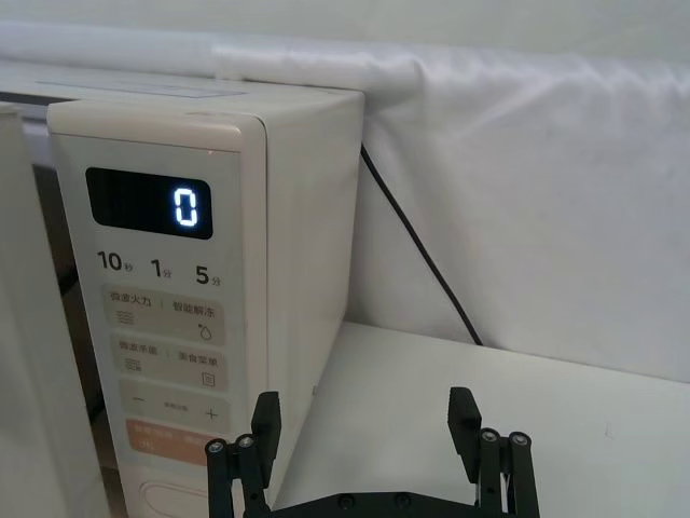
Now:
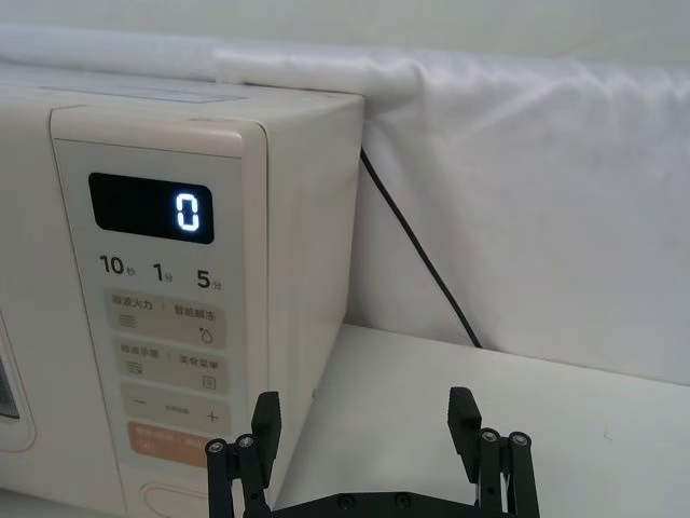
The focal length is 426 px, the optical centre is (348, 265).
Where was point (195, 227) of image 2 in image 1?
[193, 222]
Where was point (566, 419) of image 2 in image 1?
[567, 416]
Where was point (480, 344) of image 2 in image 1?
[481, 342]
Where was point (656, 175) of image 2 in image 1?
[657, 172]
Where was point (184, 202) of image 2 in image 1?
[183, 197]
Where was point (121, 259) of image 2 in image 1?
[119, 255]
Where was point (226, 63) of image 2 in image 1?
[226, 59]
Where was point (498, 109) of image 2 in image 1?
[499, 105]
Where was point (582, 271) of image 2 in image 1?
[583, 268]
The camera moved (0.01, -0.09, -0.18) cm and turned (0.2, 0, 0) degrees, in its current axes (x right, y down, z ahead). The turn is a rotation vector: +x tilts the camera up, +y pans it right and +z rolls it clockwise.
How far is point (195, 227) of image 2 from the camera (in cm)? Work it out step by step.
Match in image 1: (193, 222)
Lens distortion: small
With the camera's turn undone = (193, 222) rotated by (-0.2, 0, 0) degrees = (193, 224)
Disparity in y = 224 − 227 = -3 px, too small to triangulate
Depth ≈ 16.7 cm
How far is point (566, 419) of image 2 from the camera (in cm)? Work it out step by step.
Match in image 1: (567, 416)
Lens distortion: small
With the camera's turn undone = (567, 416) rotated by (-0.2, 0, 0) degrees = (567, 418)
Disparity in x = 567 − 566 = 1 px, too small to triangulate
Depth ≈ 38.5 cm
